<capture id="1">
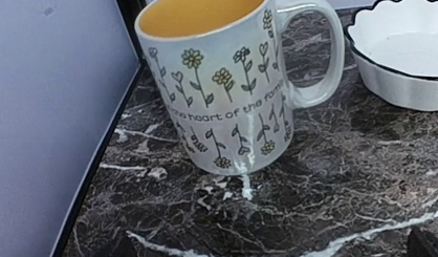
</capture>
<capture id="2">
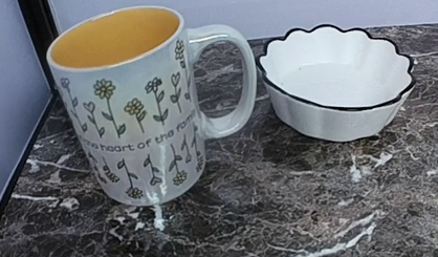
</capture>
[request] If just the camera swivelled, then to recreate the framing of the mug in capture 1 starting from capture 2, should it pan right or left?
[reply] left
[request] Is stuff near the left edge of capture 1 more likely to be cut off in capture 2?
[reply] yes
